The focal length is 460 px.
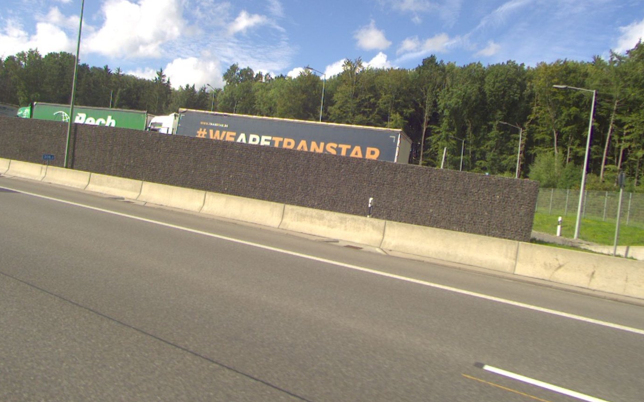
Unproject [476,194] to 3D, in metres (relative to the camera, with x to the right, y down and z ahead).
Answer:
(6.14, -0.23, 18.45)

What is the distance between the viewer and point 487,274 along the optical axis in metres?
11.0

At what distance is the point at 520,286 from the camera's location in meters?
9.97

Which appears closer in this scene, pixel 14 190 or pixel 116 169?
pixel 14 190

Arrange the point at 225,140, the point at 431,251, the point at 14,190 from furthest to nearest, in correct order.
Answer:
the point at 225,140, the point at 14,190, the point at 431,251

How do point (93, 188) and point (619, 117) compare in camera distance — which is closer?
point (93, 188)

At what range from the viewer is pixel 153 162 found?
24200 millimetres

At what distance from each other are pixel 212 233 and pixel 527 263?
787cm

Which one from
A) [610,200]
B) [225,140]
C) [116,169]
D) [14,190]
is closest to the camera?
[14,190]

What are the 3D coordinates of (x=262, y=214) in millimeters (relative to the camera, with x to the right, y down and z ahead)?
(-1998, 416, 15323)

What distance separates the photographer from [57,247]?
24.3 feet

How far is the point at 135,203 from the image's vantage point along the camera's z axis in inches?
690

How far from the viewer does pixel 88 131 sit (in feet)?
87.2

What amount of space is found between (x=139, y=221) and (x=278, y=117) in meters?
13.3

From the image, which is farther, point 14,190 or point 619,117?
point 619,117

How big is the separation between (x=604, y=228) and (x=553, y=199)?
12.2 m

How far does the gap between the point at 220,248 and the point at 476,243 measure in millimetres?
6474

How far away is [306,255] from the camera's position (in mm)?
10211

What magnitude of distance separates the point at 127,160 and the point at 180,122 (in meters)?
3.98

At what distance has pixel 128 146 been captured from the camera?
24.9 metres

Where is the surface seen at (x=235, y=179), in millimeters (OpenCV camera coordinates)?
(-4201, -1027, 22282)

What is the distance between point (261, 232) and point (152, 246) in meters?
4.97

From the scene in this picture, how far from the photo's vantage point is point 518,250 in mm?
11413
